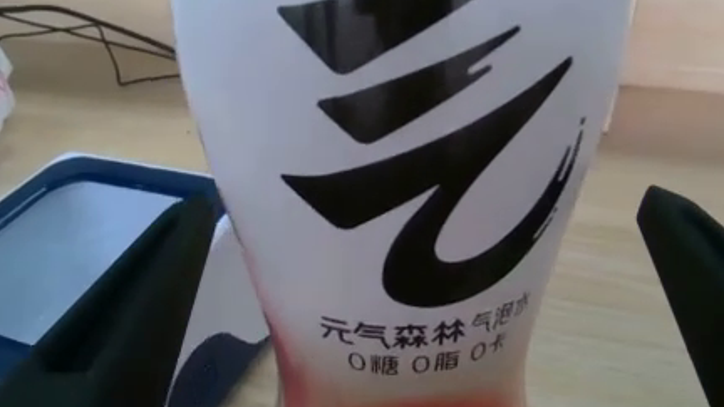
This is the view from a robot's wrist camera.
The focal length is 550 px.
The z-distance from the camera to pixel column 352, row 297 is 7.8 centimeters.
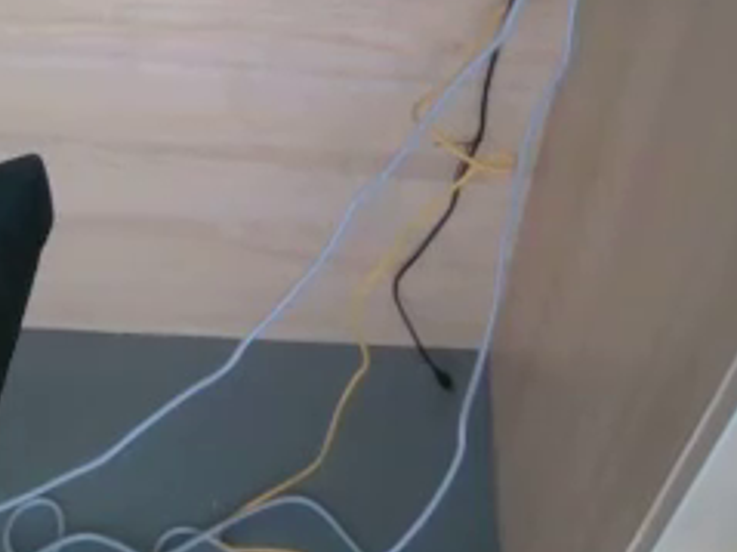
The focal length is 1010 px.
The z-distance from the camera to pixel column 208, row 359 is 131.6 centimeters.
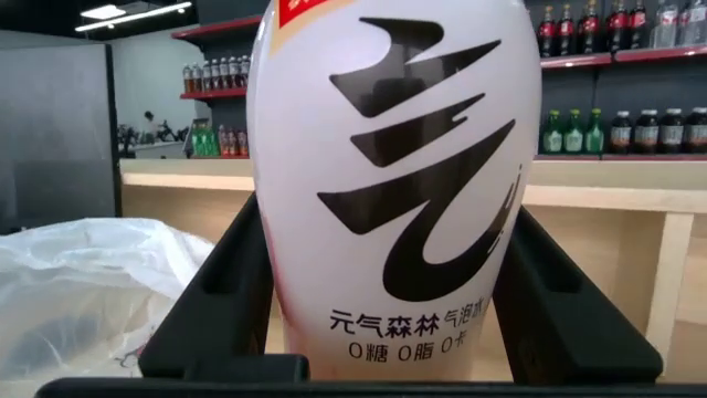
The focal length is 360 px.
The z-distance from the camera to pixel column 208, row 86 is 219.2 centimeters.
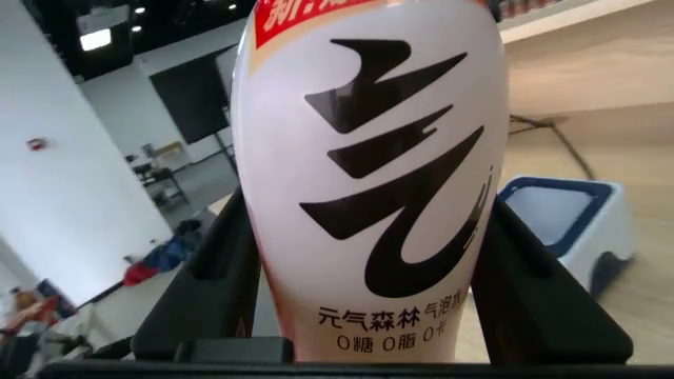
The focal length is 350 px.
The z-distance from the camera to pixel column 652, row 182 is 35.6 centimeters.
